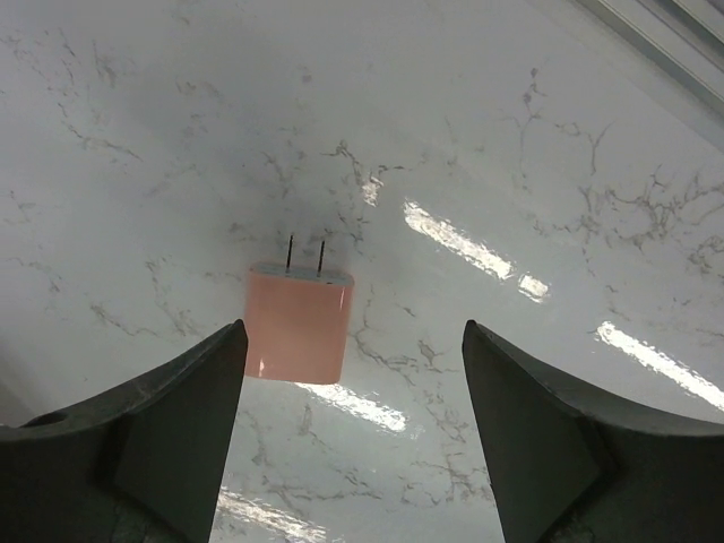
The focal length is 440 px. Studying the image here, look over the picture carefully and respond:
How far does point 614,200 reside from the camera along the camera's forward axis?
19.7cm

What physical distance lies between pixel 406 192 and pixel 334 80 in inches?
2.12

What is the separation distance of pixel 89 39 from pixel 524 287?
20.6 cm

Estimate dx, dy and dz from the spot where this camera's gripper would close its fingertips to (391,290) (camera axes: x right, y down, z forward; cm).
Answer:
(1.6, -1.3, 5.0)

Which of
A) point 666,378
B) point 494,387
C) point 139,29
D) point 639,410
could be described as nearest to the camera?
point 639,410

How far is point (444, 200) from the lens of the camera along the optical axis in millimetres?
191

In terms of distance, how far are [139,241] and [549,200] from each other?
0.582 ft

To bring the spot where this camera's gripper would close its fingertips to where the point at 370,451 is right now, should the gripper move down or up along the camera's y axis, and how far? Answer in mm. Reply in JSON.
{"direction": "down", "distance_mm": 68}

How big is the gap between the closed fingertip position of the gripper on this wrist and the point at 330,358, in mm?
33

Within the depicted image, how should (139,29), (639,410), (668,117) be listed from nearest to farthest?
(639,410) < (139,29) < (668,117)

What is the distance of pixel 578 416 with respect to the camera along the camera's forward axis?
74 mm

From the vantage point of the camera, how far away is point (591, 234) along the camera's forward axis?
0.656ft

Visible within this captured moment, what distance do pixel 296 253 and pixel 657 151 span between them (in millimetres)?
165

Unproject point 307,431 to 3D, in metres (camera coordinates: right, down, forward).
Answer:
(-0.025, 0.076, 0.212)

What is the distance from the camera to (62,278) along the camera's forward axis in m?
0.19

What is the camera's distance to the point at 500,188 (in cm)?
19.2

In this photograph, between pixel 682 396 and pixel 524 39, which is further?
pixel 682 396

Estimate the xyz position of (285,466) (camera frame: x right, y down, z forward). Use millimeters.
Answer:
(-36, 95, 216)

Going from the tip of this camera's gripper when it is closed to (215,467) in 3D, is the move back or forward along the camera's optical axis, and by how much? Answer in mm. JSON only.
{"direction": "back", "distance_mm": 32}

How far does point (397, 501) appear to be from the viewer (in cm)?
22.6

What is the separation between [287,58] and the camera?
0.17 m

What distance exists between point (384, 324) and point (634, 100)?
0.14 m

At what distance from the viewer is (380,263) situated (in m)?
0.20

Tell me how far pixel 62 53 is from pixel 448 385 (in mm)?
212

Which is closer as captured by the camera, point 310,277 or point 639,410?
point 639,410

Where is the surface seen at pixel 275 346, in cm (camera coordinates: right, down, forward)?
(-3.3, 2.9, 17.3)
